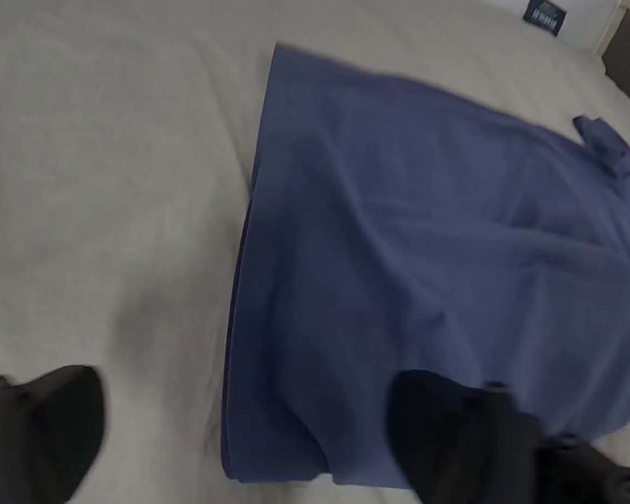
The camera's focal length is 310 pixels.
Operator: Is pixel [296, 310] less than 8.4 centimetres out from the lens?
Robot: nope
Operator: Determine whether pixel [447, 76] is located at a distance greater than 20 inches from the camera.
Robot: nope
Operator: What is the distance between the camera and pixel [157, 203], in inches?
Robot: 6.6 inches
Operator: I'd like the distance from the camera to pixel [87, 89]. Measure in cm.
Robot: 19.6 centimetres
